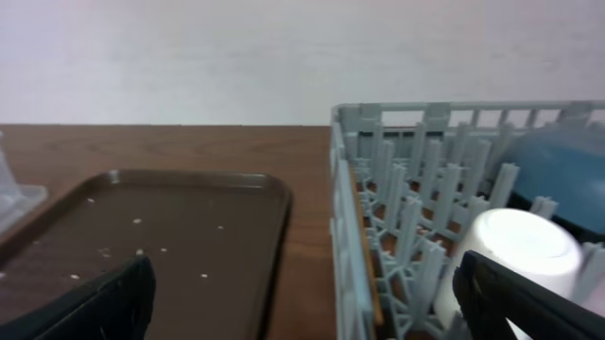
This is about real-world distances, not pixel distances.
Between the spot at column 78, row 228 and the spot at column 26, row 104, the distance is 48.9 centimeters.
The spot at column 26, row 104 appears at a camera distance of 66.2 centimeters.
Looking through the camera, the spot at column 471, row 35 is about 51.6 centimeters away.
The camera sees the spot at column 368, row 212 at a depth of 35.9 centimeters.
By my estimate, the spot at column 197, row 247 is 33.3 centimeters from the camera.
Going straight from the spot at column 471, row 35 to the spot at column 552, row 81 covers 17.5 centimeters.
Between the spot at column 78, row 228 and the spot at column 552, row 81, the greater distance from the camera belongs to the spot at column 552, row 81.
